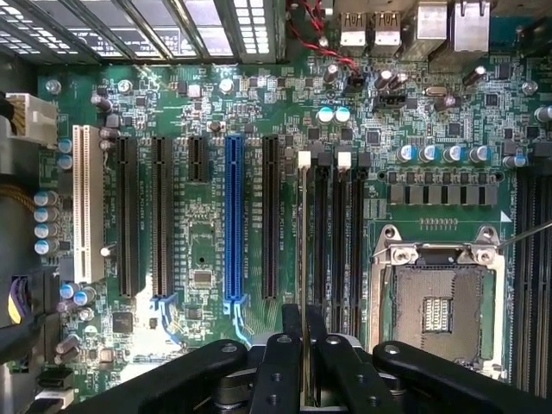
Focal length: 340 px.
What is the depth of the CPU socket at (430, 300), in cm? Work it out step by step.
Actual span: about 7.7 cm
Endpoints: (369, 299), (503, 302)
Span in the image = sqrt((503 - 369)^2 + (302 - 299)^2) = 134 px
Distance = focal length * actual span / span in the image = 340 * 7.7 / 134 = 19.5 cm
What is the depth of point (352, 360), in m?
0.094
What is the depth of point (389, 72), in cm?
17.9
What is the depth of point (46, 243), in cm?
18.8
